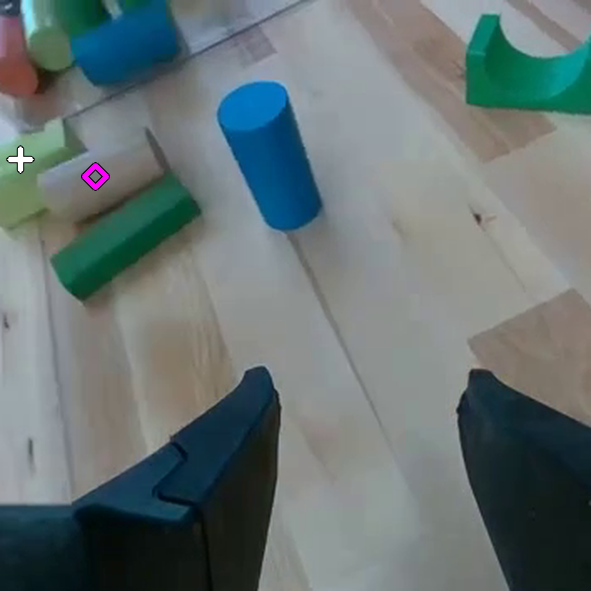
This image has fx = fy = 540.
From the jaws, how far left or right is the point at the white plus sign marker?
Left: 168 millimeters.

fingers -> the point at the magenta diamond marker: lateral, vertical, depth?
Left: 123 millimeters; up: 24 millimeters; forward: 181 millimeters.

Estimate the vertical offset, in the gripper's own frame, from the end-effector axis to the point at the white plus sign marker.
Up: 31 millimeters.

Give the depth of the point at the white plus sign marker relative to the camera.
285 millimeters.

